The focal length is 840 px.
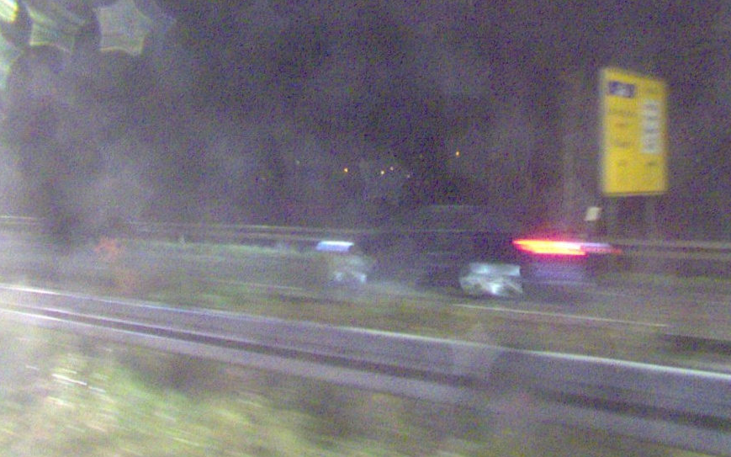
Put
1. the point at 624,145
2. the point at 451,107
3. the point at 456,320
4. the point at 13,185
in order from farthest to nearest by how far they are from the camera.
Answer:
the point at 13,185, the point at 451,107, the point at 624,145, the point at 456,320

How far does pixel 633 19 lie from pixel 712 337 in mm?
19493

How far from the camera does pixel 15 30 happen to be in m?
76.8

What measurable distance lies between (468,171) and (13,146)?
2314 centimetres

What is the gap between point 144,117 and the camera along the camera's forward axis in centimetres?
6394

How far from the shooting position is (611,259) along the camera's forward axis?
36.0 ft

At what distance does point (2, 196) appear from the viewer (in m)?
38.9

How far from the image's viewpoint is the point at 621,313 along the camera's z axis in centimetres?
1080

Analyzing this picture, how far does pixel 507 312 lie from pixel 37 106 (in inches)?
2347

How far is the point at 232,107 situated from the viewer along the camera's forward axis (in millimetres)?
57586

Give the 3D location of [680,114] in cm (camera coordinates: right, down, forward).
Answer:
(611, -216, 1614)

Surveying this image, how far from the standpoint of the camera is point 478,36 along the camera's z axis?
3164 cm

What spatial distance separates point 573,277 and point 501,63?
767 inches

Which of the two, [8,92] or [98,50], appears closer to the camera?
[98,50]

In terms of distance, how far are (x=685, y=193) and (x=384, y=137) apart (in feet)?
70.0

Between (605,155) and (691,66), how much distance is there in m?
13.1

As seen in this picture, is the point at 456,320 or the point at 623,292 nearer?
the point at 456,320

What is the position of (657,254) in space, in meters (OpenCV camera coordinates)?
(4.04, 0.35, 11.61)

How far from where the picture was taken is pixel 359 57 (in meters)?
39.2

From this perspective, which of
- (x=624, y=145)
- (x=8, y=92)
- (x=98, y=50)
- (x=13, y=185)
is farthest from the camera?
(x=8, y=92)

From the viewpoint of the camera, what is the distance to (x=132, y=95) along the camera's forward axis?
6186 cm

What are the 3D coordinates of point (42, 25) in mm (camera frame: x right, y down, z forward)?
(-25747, -15730, 66544)

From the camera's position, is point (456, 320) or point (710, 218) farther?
point (710, 218)
